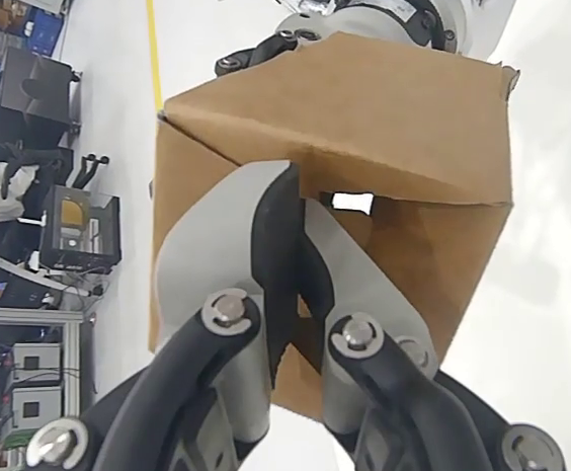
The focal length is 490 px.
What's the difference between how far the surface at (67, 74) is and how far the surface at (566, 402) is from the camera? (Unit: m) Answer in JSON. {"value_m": 4.05}
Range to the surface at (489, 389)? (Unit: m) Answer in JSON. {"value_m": 0.45}
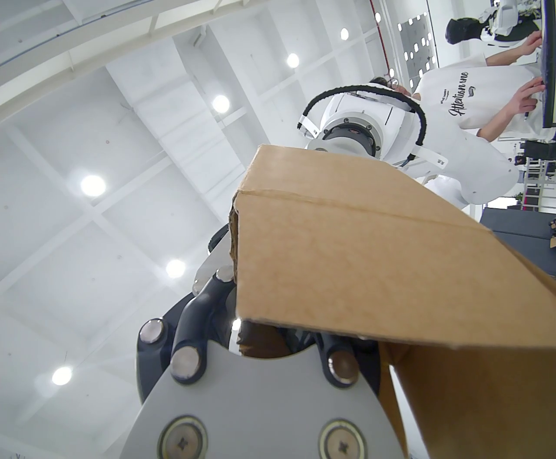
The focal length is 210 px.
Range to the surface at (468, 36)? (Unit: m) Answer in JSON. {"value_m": 1.46}
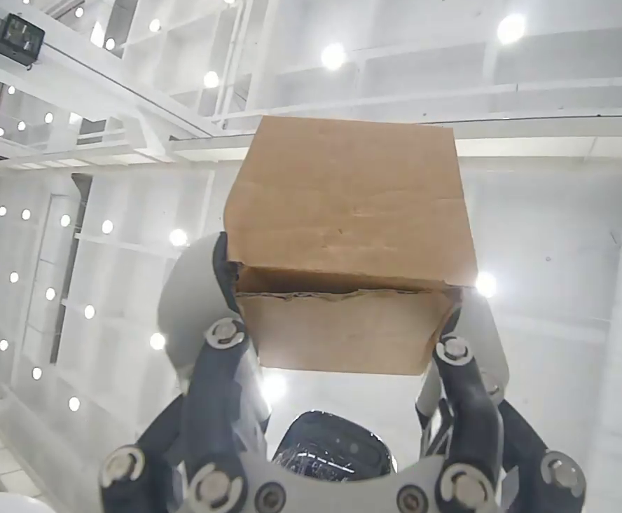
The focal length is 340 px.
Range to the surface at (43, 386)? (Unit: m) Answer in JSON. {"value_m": 12.59}
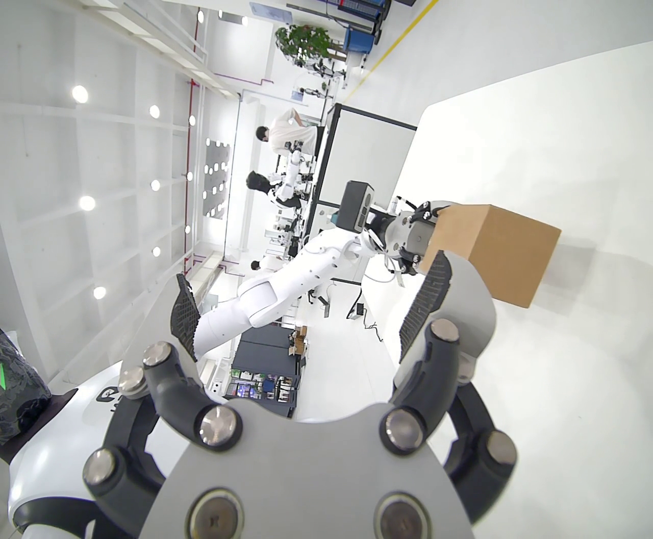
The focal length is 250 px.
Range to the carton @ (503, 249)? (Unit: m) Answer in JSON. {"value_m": 0.22}
